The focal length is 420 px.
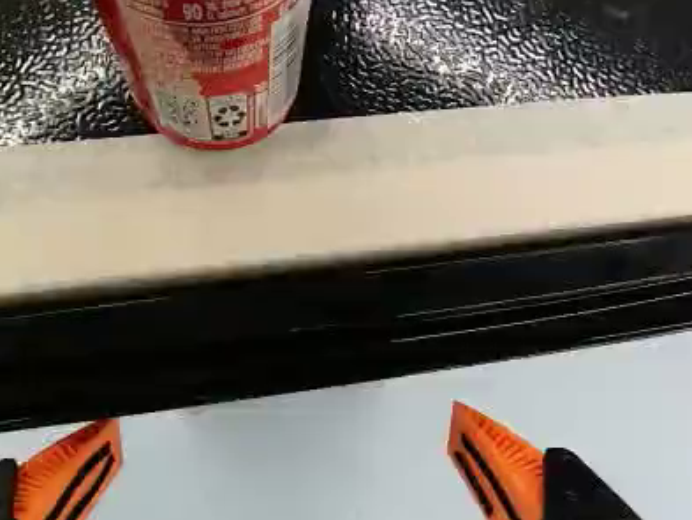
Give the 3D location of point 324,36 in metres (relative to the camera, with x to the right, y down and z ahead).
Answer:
(-0.009, -0.083, 0.174)

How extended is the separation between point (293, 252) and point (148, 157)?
5.7 centimetres

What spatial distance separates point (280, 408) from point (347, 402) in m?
0.147

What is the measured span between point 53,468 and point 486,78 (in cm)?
20.9

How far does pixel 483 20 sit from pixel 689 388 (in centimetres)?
123.2

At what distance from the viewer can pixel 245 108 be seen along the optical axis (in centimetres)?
12.9

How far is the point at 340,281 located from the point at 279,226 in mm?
28

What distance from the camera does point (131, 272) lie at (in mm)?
121

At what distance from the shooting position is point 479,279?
0.160m

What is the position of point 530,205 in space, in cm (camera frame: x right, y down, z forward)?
(6.3, -1.8, 16.1)

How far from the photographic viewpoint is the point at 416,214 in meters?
0.151

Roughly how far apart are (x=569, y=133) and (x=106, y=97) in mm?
169

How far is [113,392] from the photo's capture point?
13.4 cm

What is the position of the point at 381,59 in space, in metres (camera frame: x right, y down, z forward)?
(0.012, -0.074, 0.175)

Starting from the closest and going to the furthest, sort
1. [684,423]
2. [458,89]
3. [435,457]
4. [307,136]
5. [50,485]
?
[50,485], [307,136], [458,89], [435,457], [684,423]

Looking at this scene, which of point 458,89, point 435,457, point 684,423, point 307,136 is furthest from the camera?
point 684,423

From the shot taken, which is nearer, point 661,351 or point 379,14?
point 379,14

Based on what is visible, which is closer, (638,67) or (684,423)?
(638,67)

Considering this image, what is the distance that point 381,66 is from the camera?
174 millimetres

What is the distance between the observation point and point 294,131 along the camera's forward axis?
153mm

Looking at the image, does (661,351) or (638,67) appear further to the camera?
(661,351)

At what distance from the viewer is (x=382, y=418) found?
2.946 feet

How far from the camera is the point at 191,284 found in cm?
12.7
